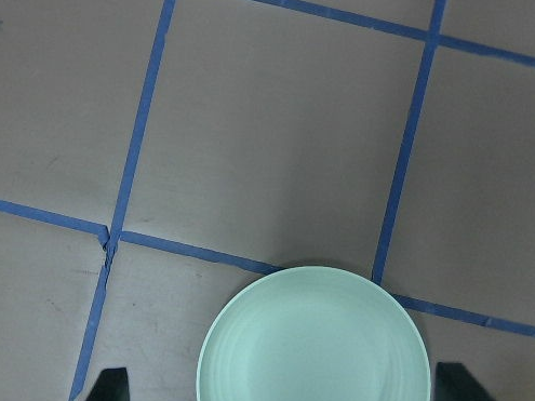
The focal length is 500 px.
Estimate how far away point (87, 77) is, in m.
0.46
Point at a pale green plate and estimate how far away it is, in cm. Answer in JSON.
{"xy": [315, 363], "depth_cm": 44.9}
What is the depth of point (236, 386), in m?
0.45
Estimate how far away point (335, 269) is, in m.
0.43
